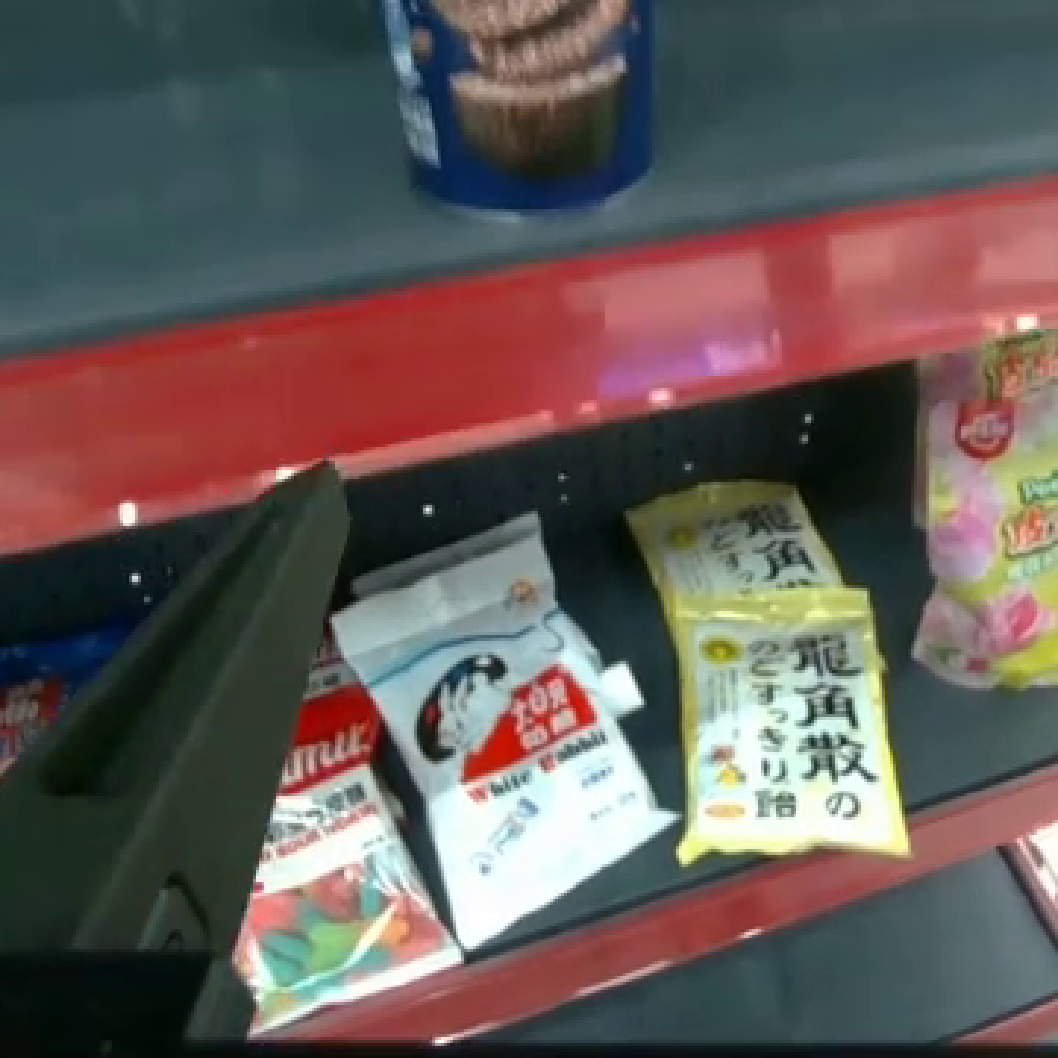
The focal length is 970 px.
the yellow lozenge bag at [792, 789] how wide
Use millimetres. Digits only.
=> 123
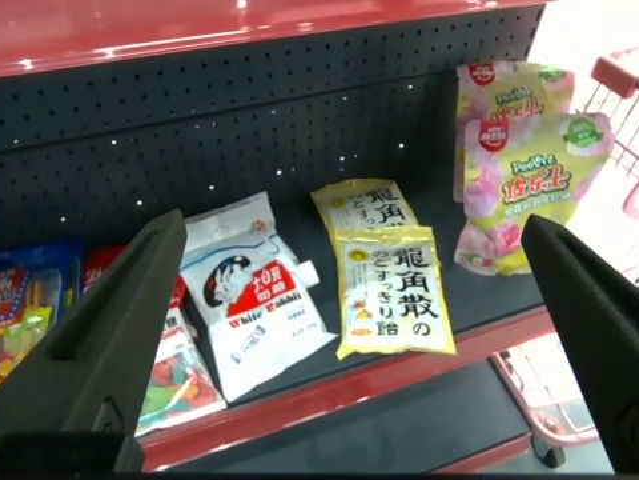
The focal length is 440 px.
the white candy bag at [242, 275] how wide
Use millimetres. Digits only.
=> 124
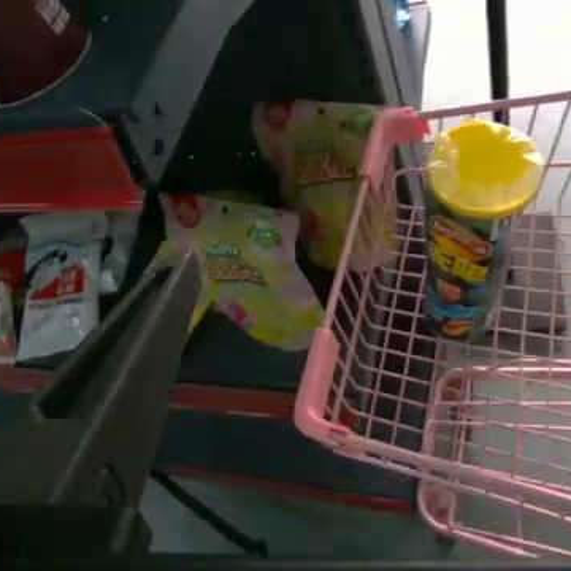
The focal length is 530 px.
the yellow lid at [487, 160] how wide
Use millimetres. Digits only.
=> 68
